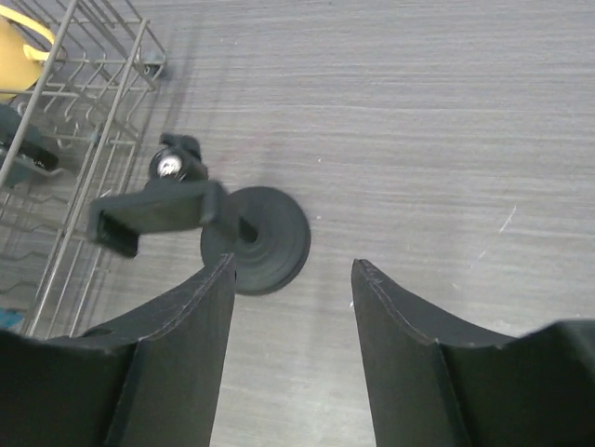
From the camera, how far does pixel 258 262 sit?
13.63 inches

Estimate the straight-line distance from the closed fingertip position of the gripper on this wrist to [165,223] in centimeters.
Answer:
8.6

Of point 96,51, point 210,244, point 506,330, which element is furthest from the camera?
point 96,51

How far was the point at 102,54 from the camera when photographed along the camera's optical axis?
1.578 feet

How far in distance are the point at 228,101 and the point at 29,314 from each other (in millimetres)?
320

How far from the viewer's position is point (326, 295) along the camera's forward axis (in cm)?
34.4

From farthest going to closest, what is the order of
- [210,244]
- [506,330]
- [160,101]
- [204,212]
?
[160,101], [210,244], [506,330], [204,212]

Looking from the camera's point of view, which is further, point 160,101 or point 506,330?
point 160,101

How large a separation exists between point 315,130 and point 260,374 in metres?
0.253

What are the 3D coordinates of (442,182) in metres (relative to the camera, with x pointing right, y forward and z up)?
(0.141, 0.357, 0.040)

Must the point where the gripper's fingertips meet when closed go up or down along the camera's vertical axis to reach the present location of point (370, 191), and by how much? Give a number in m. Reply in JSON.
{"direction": "up", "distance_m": 0.050}

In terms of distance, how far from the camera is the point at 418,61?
40.0cm

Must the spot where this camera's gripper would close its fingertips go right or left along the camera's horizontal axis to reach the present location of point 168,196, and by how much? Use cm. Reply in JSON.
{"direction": "left", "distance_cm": 6.2}

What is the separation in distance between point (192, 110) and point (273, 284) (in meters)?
0.236

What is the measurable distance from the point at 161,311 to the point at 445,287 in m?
0.294

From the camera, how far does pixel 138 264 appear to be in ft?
1.268

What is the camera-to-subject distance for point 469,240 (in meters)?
0.336

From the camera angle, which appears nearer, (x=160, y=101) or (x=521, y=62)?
(x=521, y=62)

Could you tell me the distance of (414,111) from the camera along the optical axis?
383mm

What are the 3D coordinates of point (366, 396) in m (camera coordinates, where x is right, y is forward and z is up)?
(0.059, 0.313, -0.149)

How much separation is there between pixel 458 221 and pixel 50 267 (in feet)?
1.425

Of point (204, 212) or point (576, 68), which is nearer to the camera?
point (204, 212)

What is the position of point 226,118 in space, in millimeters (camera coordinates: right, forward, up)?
(-84, 422, 121)

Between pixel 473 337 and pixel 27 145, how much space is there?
42.1 cm

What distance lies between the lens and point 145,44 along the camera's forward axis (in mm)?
478

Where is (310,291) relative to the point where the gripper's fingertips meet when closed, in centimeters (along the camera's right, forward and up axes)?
(1.3, 19.8, -4.7)

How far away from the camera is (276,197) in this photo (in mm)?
366
